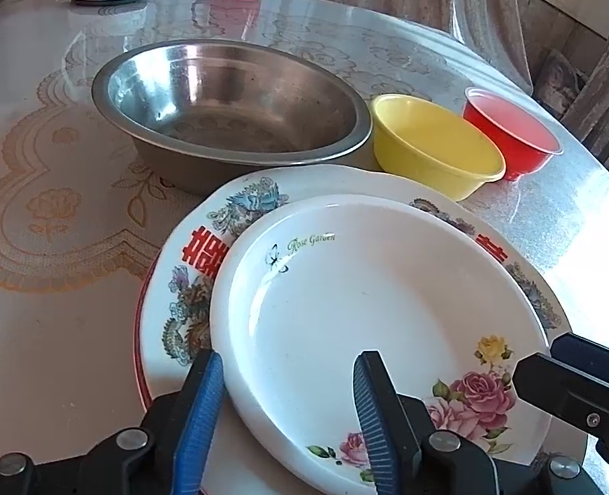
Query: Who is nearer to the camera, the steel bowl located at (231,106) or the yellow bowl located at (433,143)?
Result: Looks like the steel bowl.
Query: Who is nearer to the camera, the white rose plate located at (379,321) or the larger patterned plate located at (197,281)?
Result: Looks like the larger patterned plate.
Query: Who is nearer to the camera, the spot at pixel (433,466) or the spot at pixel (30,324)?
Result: Looks like the spot at pixel (433,466).
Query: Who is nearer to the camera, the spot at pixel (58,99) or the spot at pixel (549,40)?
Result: Looks like the spot at pixel (58,99).
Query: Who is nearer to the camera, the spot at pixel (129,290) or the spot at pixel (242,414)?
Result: Looks like the spot at pixel (242,414).
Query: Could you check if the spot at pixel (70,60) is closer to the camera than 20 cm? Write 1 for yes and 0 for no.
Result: 0
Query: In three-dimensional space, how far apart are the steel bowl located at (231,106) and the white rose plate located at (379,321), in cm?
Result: 19 cm or so.
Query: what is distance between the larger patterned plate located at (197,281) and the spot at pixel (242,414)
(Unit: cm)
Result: Just about 6 cm.
